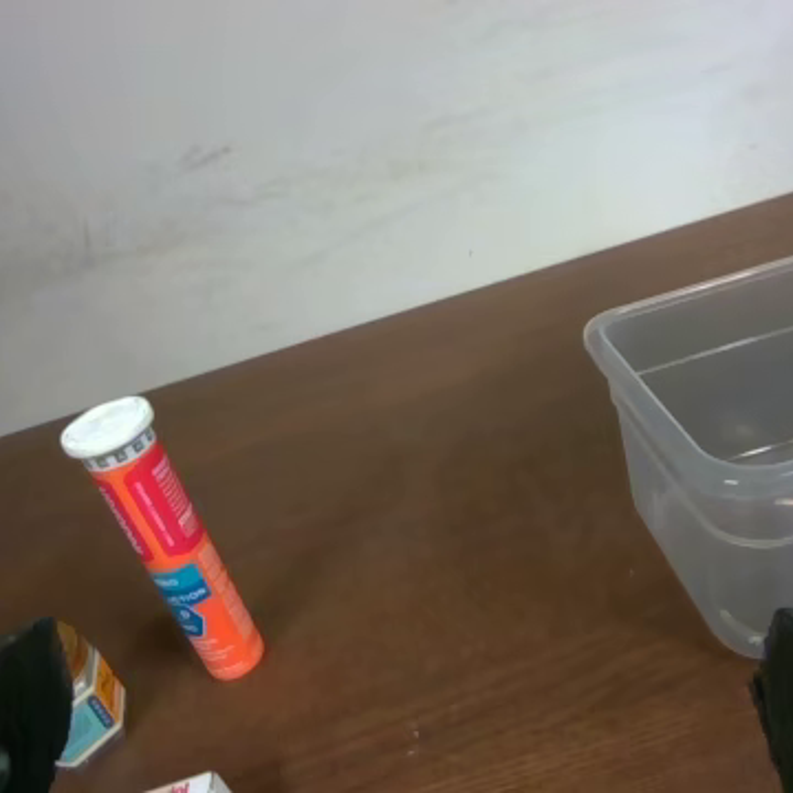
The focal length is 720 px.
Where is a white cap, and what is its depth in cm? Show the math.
Location: (117, 419)
Edges: (61, 446), (151, 410)
Apparent span = sqrt((151 - 61)^2 + (446 - 410)^2) = 97 px
True span ≈ 3.4 cm
Distance from the camera = focal length * true span / apparent span = 720 * 3.4 / 97 = 25.2 cm
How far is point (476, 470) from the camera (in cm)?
41.3
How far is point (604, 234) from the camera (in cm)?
63.7
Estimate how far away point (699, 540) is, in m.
0.243
